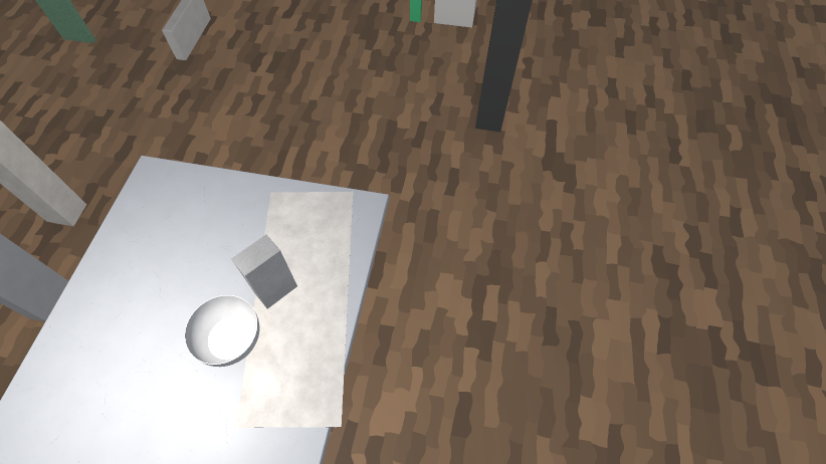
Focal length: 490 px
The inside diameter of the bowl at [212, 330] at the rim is 158 millimeters.
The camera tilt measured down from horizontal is 60°.
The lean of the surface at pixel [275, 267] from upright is 0°.
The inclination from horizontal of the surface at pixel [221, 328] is 0°.
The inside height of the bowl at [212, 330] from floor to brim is 65 millimeters.
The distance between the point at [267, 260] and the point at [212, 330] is 259 millimeters.
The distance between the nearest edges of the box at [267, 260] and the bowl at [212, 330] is 25 millimeters.
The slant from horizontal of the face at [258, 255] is 0°.
